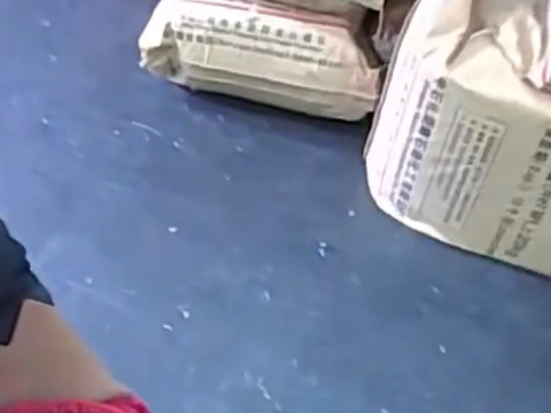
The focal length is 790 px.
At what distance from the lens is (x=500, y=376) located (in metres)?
1.318

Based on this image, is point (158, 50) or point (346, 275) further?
point (158, 50)

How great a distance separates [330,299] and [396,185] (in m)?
0.275

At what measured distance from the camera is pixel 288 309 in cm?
137.6

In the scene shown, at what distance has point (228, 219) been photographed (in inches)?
60.46

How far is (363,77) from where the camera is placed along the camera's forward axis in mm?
1654

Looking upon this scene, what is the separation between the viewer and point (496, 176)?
55.34 inches

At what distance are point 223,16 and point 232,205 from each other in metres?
0.429

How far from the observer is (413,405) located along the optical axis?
1.271 meters

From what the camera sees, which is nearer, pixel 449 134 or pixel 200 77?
pixel 449 134

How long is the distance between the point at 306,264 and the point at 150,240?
301mm

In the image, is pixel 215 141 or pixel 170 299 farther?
pixel 215 141

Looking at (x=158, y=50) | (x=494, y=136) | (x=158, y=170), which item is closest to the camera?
(x=494, y=136)

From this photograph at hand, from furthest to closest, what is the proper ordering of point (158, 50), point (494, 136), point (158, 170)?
point (158, 50) → point (158, 170) → point (494, 136)

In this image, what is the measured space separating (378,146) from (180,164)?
1.320 ft

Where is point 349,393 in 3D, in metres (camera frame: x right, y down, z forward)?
(0.118, 0.304, 1.268)

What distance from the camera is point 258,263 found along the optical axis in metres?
1.473

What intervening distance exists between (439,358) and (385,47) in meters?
0.676

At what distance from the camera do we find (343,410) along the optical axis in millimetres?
1219

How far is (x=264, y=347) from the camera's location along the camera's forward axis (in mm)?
1320

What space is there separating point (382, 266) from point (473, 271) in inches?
6.71

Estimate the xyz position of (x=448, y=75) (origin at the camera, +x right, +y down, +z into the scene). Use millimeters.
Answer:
(272, -205, 1304)

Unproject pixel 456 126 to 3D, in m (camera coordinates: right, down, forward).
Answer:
(0.299, -0.130, 1.359)
